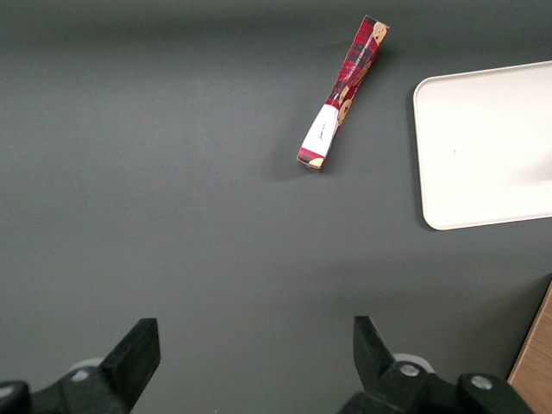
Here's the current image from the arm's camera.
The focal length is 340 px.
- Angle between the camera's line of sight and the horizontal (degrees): 86°
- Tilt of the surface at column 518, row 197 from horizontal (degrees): 1°
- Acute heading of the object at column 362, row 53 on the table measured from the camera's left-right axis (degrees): 64°
